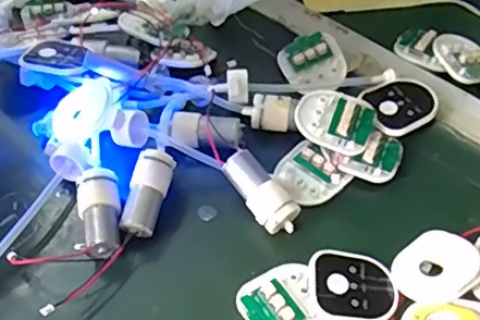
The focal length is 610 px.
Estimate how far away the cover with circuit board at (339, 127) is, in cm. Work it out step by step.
Edge pixels: (296, 106), (371, 134)
Physical size: about 6.0 cm
Apparent size = sqrt((371 - 296)^2 + (134 - 106)^2) = 80 px
Depth = focal length * physical size / apparent size = 610 * 6.0 / 80 = 45.8 cm
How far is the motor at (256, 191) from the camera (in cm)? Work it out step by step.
Edge pixels: (230, 156), (292, 232)
Physical size: about 6.8 cm
Apparent size = sqrt((292 - 230)^2 + (232 - 156)^2) = 98 px
Depth = focal length * physical size / apparent size = 610 * 6.8 / 98 = 42.3 cm
